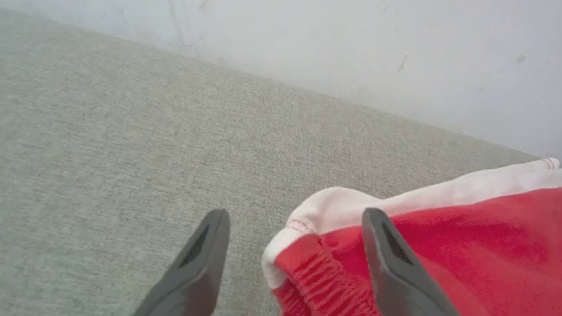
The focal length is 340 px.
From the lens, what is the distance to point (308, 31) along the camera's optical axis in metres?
0.394

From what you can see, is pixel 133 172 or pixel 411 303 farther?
pixel 133 172

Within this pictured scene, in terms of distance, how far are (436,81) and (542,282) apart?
1.003 ft

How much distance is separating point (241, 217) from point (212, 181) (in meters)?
0.027

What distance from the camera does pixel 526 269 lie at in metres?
0.158

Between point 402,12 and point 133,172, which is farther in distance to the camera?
point 402,12

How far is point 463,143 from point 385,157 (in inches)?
4.17

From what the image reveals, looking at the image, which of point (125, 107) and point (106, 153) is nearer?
point (106, 153)

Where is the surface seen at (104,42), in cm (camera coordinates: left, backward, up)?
(13.3, -27.2, 8.8)

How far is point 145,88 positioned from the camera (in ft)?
0.756

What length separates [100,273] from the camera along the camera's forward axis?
12.9cm

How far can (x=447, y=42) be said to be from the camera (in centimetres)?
37.5

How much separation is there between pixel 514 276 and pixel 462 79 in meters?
0.311

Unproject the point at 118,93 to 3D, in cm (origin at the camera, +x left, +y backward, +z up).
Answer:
(9.9, -21.9, 3.9)

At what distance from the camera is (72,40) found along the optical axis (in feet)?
0.863

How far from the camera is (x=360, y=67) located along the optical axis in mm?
412

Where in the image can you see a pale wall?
(421, 12)

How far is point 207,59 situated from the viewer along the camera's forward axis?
1.434 ft
